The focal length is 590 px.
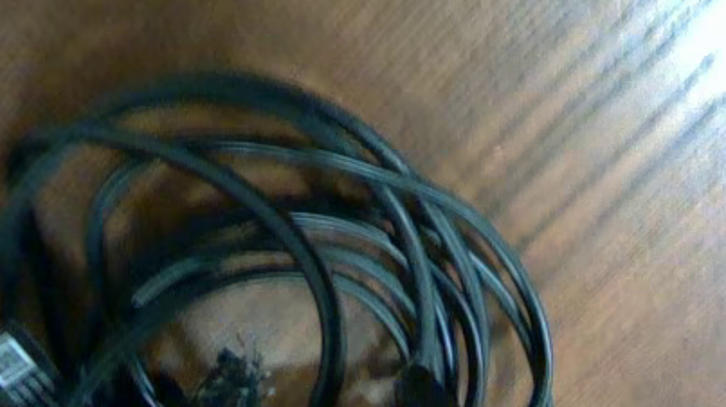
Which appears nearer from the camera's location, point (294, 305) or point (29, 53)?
point (29, 53)

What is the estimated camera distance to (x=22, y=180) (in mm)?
110

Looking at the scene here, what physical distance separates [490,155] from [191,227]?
0.213 ft

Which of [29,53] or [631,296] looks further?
[631,296]

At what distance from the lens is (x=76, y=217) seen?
0.384ft

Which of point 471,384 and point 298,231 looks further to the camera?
point 471,384

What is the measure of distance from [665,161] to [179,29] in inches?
4.24

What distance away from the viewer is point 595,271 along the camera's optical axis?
0.453ft

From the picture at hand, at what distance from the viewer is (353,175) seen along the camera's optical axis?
0.380 ft

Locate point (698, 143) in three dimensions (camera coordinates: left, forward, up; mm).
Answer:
(-74, 133, 14)

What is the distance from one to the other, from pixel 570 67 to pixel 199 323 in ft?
0.316

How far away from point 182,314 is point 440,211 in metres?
0.060

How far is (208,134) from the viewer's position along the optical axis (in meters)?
0.116

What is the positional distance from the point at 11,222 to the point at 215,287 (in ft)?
0.136

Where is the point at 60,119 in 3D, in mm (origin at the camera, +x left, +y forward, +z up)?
(59, 111, 16)

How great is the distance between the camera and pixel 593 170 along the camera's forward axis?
0.429 feet

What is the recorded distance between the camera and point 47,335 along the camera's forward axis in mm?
120

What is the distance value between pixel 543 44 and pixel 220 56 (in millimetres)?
65

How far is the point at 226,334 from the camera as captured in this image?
0.130 m

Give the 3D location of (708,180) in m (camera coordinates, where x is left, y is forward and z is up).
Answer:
(-0.078, 0.136, 0.005)

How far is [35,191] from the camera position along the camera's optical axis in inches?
4.37
